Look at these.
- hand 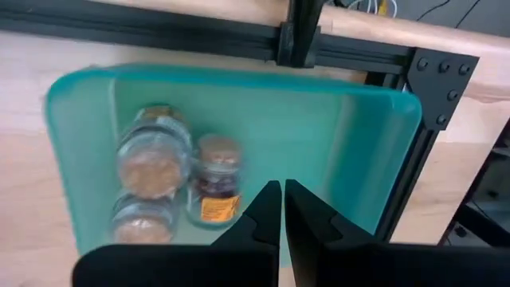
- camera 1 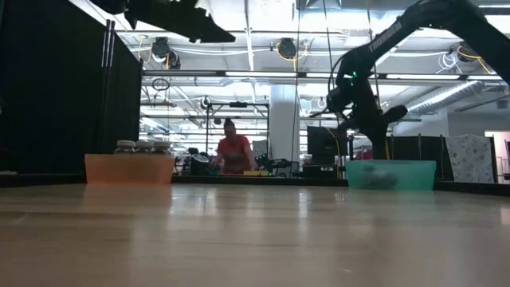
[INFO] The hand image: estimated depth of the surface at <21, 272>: 206mm
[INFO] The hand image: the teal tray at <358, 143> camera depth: 206mm
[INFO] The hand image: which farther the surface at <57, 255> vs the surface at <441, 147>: the surface at <441, 147>
